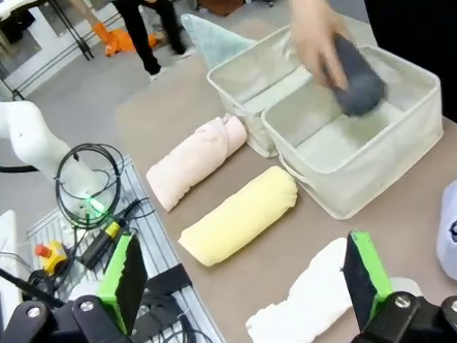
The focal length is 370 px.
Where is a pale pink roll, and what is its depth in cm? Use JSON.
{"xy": [200, 154], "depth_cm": 78.8}
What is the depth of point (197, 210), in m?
0.775
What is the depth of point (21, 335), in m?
0.076
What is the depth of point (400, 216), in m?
0.601
